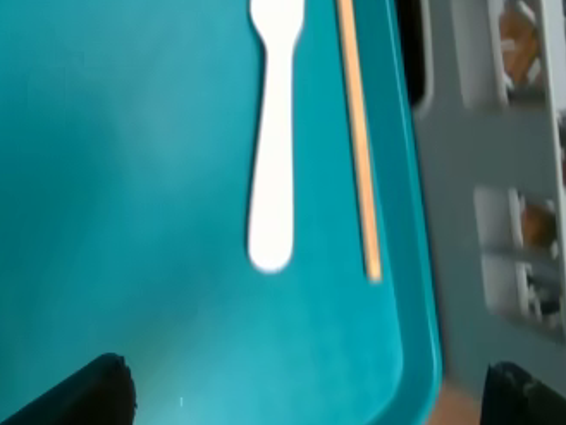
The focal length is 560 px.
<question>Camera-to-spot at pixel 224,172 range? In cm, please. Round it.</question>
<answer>Approximately 26 centimetres.</answer>
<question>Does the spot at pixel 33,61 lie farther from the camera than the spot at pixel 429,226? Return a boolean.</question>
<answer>False</answer>
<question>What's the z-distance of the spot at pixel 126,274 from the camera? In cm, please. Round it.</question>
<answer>Approximately 26 centimetres.</answer>
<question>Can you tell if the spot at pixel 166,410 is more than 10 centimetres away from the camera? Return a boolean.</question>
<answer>True</answer>
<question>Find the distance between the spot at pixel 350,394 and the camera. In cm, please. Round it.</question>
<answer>Approximately 30 centimetres.</answer>
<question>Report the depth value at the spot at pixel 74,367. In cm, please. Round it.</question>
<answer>Approximately 26 centimetres.</answer>
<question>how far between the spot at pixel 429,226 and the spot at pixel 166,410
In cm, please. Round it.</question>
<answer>Approximately 16 centimetres.</answer>
